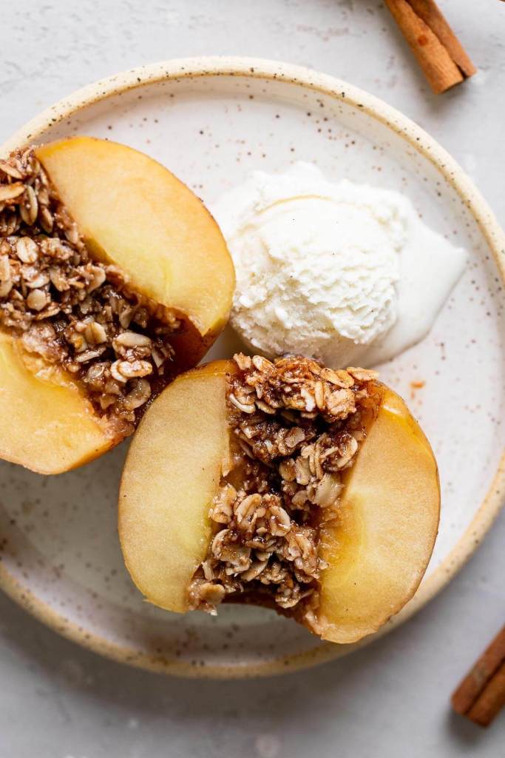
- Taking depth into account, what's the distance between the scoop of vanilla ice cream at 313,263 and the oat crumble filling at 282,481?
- around 6.1 centimeters
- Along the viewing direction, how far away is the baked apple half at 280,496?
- around 28.8 centimeters
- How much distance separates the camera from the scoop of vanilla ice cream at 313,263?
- around 31.3 centimeters
